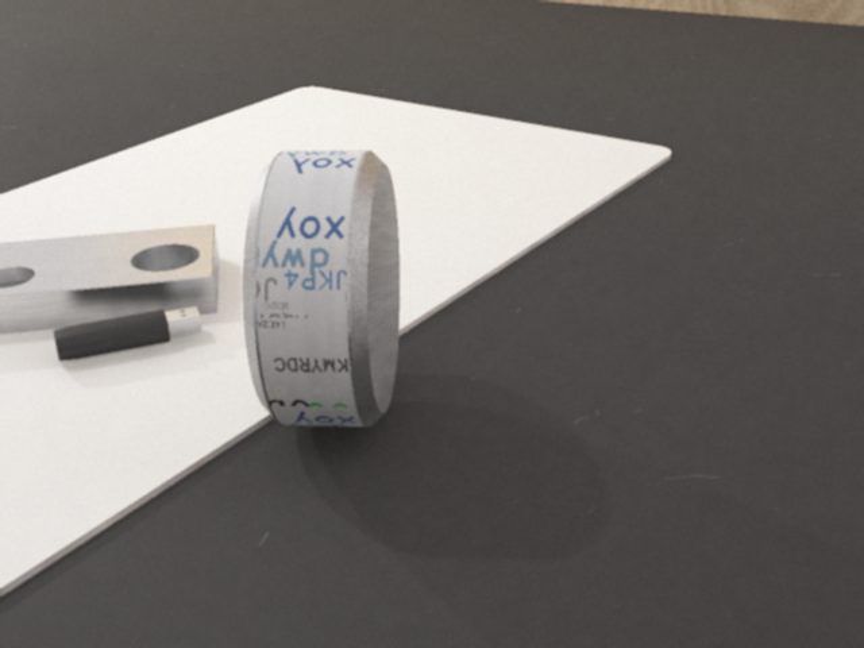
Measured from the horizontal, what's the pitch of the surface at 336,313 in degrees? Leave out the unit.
73

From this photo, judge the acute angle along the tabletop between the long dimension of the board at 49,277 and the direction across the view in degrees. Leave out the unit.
9

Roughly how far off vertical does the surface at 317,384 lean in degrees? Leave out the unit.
13

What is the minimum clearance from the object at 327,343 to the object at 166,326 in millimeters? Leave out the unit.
45

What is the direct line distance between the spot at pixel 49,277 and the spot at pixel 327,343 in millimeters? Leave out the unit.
169

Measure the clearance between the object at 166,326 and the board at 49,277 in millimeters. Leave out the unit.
10

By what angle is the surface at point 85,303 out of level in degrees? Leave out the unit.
90

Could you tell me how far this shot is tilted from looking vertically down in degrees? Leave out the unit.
63

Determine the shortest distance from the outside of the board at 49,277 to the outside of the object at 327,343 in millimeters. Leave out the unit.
53

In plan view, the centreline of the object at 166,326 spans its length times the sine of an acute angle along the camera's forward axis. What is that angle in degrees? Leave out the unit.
20

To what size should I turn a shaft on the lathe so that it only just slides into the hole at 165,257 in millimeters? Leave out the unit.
27

